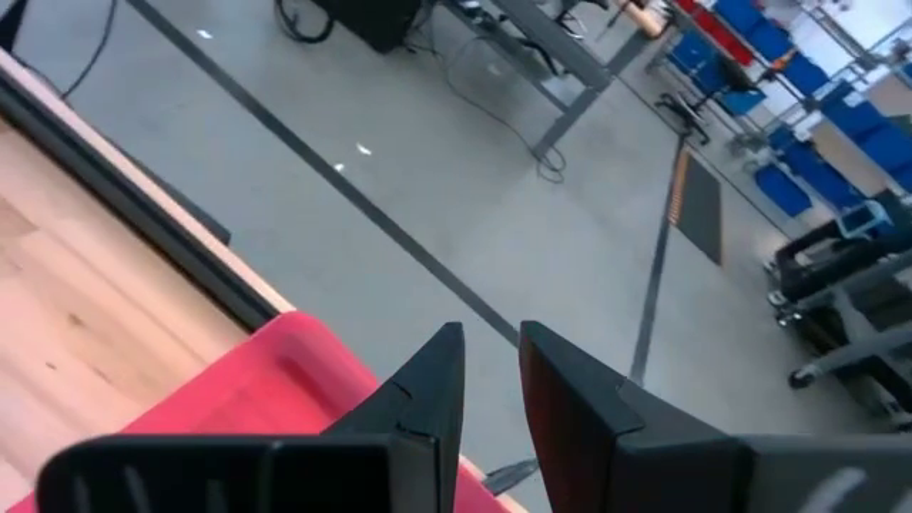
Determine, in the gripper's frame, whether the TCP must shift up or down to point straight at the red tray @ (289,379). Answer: Down.
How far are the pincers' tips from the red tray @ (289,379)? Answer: About 0.259 m.
